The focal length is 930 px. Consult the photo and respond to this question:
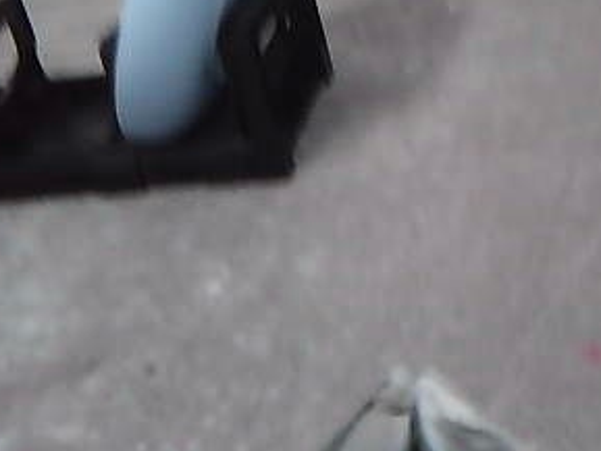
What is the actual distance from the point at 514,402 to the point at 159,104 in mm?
210

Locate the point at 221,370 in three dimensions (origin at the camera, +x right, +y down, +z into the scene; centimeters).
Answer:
(-2.8, 5.2, 33.9)

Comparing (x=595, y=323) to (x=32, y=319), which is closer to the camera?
(x=595, y=323)

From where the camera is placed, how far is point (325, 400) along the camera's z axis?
0.312m

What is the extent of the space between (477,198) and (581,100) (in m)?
0.093

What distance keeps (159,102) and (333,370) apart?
155mm

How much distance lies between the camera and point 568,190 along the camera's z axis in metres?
0.380

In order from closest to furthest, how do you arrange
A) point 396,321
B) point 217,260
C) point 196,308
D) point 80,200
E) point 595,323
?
point 595,323 → point 396,321 → point 196,308 → point 217,260 → point 80,200

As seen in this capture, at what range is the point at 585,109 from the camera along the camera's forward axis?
1.418 feet

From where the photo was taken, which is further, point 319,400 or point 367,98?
point 367,98

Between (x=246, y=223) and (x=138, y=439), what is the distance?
0.413ft

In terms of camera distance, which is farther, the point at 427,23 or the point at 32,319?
the point at 427,23

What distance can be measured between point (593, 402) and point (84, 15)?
1.785 feet

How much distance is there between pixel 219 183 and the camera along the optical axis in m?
0.455

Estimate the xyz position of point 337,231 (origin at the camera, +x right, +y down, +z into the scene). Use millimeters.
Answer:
(16, 3, 395)

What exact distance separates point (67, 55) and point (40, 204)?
0.203 m

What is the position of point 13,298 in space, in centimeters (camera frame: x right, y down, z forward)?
(-11.9, 3.1, 41.3)

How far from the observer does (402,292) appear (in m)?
0.350

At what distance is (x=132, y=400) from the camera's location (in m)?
0.338

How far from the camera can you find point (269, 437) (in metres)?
0.304

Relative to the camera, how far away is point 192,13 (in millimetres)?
388

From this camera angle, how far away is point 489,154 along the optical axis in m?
0.418

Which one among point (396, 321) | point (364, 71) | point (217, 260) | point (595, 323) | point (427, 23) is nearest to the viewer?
point (595, 323)
